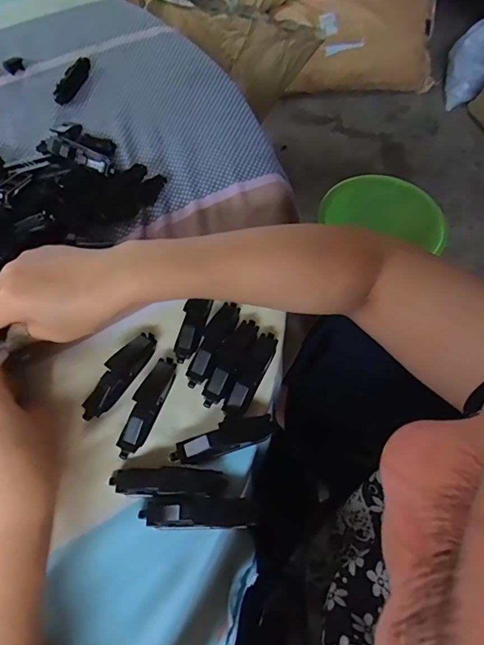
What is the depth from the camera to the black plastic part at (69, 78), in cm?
51.7
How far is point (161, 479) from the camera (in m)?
0.29
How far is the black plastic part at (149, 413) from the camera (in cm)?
32.7
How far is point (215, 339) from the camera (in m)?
0.35
